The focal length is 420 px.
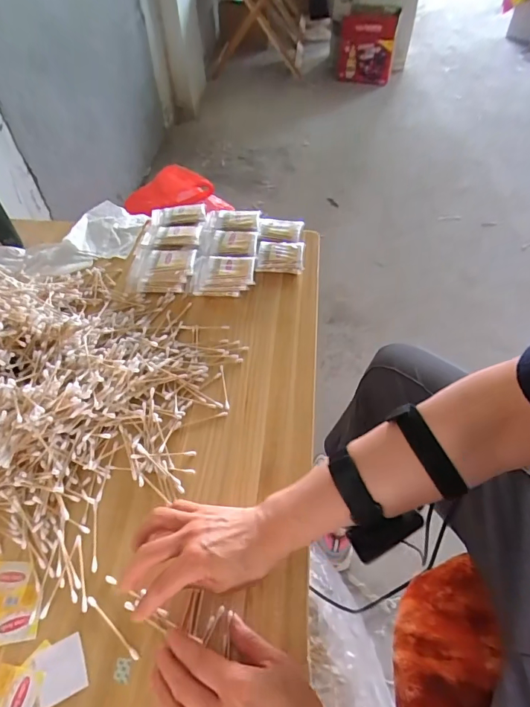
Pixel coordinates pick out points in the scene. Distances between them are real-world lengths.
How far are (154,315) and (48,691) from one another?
1.482 feet

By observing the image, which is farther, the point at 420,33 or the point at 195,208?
the point at 420,33

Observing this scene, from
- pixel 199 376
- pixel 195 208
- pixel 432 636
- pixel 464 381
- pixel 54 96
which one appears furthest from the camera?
pixel 54 96

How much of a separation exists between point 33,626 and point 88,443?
0.18m

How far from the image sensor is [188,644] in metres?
0.36

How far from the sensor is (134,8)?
60.08 inches

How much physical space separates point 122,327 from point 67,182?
90.2cm

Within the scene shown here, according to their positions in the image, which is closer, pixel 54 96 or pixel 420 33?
pixel 54 96

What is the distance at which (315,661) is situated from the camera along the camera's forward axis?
0.80m

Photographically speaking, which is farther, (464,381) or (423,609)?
(423,609)

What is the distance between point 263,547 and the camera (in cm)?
37.2

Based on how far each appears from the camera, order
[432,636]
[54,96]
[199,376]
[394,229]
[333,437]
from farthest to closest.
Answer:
[394,229] > [54,96] > [333,437] > [199,376] > [432,636]

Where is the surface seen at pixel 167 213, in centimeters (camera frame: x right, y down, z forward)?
(-17.1, -24.6, 73.6)

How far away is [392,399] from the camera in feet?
1.99

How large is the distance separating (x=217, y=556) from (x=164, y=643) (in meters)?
0.10

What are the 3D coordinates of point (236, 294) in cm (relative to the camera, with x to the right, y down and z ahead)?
(-4.5, -9.4, 66.3)

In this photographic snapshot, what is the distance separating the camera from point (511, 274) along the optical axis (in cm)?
142.6

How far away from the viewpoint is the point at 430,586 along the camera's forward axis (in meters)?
0.48

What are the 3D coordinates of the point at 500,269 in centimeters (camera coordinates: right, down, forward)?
(80.6, -28.7, 143.1)

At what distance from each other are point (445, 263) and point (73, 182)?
1.23m

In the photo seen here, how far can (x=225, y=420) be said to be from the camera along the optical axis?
0.54 m

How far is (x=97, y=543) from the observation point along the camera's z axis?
17.33 inches

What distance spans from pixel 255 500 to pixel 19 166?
3.681ft
